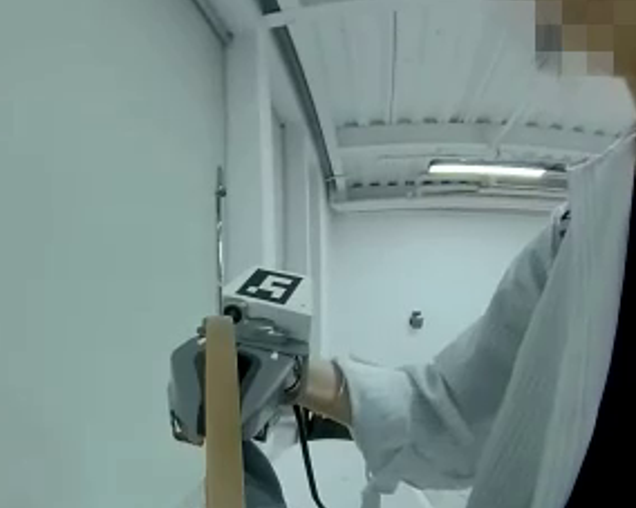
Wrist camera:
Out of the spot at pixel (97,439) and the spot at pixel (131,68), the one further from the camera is the spot at pixel (131,68).
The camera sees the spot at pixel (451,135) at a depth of 3.53 m.
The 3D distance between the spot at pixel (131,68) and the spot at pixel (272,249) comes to 0.98 m.
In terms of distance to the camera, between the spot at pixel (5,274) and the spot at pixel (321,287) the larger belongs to the spot at pixel (321,287).
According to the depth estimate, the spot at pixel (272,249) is 1.65 m from the camera.
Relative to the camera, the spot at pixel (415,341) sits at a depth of 4.33 m.
